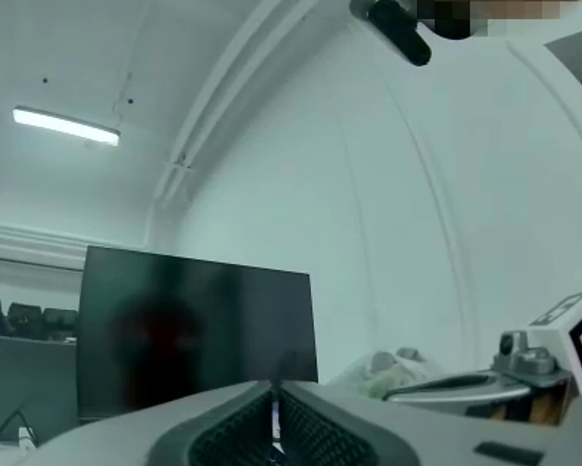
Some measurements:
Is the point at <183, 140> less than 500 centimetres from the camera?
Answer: Yes
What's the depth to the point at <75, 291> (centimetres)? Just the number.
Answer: 223.5
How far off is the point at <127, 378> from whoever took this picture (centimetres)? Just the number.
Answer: 30.8
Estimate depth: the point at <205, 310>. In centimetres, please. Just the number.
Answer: 46.9
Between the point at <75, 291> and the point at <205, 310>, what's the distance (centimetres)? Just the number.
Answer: 337.7
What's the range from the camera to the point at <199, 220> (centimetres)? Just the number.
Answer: 239.2
